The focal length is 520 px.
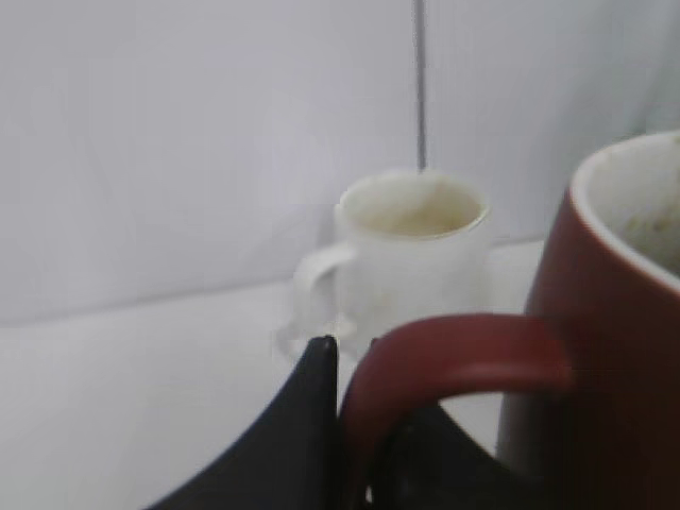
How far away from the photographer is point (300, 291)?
273 millimetres

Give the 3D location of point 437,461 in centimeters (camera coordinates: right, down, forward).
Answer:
(1.3, 3.0, 7.1)

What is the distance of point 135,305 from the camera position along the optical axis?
0.366 meters

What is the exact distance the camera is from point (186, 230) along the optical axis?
34.4 centimetres

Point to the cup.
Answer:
(622,352)

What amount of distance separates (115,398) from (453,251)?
0.701 feet

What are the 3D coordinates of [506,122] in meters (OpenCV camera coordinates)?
(0.112, -0.077, 0.353)

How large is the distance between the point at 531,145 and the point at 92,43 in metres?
0.281

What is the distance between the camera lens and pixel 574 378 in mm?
78

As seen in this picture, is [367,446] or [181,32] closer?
[367,446]

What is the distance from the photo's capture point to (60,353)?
349 mm

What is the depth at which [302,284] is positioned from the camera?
0.274 meters

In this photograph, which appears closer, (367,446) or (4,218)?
(367,446)

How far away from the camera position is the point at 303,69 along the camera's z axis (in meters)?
0.311

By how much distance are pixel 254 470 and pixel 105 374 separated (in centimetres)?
29.8

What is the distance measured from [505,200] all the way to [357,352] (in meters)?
0.168

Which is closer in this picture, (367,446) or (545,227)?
(367,446)

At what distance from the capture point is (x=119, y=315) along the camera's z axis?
36.9 centimetres
